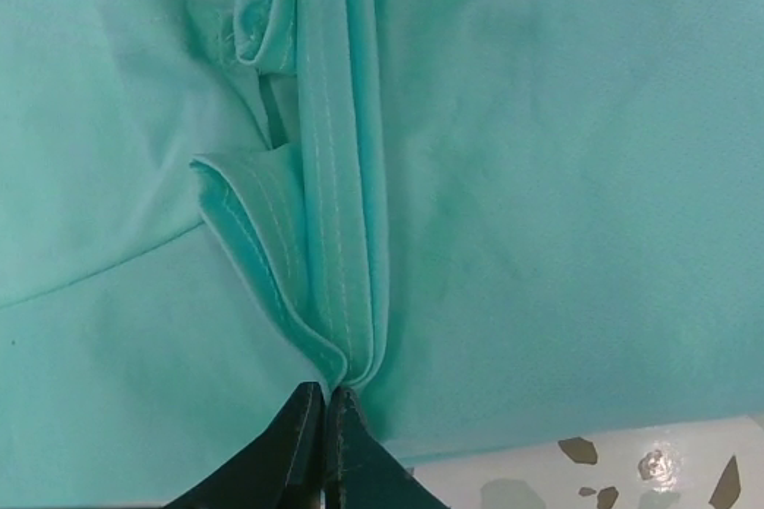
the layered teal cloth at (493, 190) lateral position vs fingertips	5.0 centimetres to the right.
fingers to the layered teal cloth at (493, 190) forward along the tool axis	6.2 centimetres.
